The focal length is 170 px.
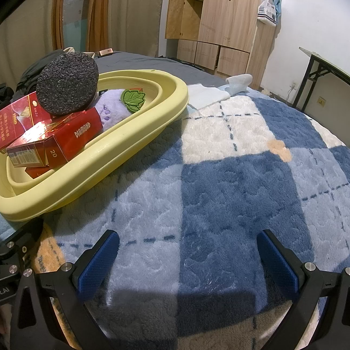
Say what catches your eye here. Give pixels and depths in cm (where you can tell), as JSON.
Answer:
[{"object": "basin", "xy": [121, 145], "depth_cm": 10.7}, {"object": "folded white cloth", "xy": [208, 91], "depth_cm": 22.7}, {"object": "black folding table", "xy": [347, 80]}, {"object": "blue checked blanket", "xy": [240, 188], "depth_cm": 12.3}, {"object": "green leaf", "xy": [132, 99], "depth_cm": 15.3}]

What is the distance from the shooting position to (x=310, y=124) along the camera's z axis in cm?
18.5

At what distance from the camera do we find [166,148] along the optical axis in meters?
0.152

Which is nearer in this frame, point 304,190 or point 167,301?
point 167,301

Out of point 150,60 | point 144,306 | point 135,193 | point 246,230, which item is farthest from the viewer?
point 150,60

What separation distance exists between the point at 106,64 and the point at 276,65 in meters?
1.859

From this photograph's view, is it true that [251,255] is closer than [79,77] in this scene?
Yes

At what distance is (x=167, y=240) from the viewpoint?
0.101 m

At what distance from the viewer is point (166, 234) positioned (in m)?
0.104

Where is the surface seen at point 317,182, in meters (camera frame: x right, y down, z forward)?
(0.137, 0.006, 0.118)

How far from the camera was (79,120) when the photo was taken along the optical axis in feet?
0.352

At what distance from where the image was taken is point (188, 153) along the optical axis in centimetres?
14.8

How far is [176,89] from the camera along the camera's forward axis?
0.155 m

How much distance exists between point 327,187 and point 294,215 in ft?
0.208

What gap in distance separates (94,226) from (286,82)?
2.085m

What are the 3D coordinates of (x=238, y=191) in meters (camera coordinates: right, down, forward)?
(0.049, 0.013, 0.122)

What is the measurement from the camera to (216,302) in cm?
7.4

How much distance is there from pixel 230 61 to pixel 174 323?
1.911 metres
